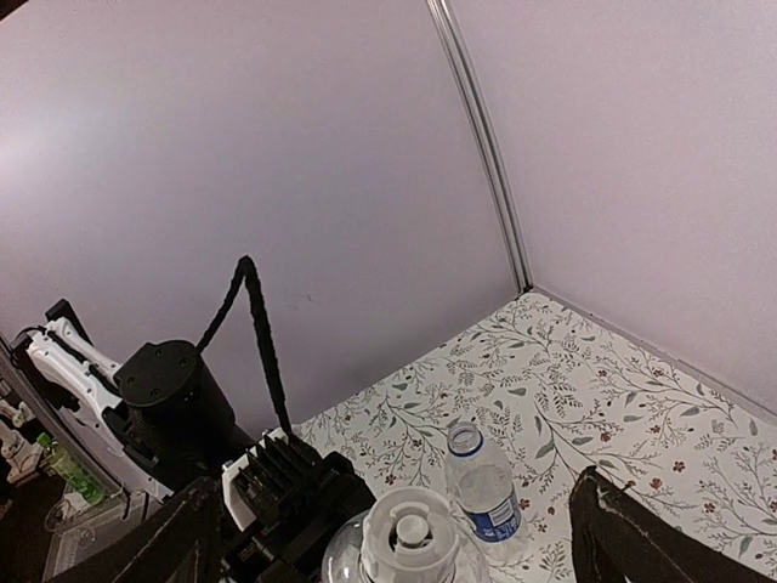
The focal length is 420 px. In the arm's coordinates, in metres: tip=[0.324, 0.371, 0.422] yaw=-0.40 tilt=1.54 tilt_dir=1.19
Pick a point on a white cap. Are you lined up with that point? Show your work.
White cap: at (410, 535)
Spot straight below the gripper: (437, 557)
Error right in the image: about -0.006 m
Error up in the image: about 0.007 m
Image right, in the arm's axes = (cos(yaw), sin(yaw)) = (cos(-0.40), sin(-0.40)) = (0.921, -0.389)
Image up, in the arm's axes = (-sin(yaw), cos(yaw)) = (0.389, 0.921)
Move = error right * image right + error up * image up = -0.006 * (0.921, -0.389) + 0.007 * (0.389, 0.921) = (-0.003, 0.009) m
Goal = tip + move = (0.324, 0.371) + (-0.003, 0.009) = (0.321, 0.380) m
Distance to move = sqrt((-0.003)^2 + 0.009^2) = 0.009 m
Lined up (within 0.02 m)? 0.009 < 0.02, so yes
